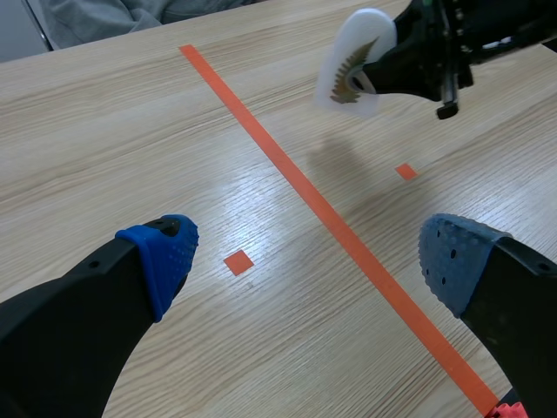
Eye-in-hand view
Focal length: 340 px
Let me check the distance from the surface at column 92, row 360 to the surface at column 51, row 337. Measure in mm.
14
Which is nearest the camera out of the surface at column 51, row 337 and the surface at column 373, row 241?
surface at column 51, row 337
When you look at this picture and think about how far things are from the camera, which would you say is nearer, the surface at column 92, row 360 or the surface at column 445, row 316?
surface at column 92, row 360
Where along the depth axis is the surface at column 168, row 207, counting from the camera in mm?
332
What's the camera's distance to the surface at column 358, row 369 in mm?
266
Need depth of the surface at column 407, row 352 from the camera. Measure in mm.
276
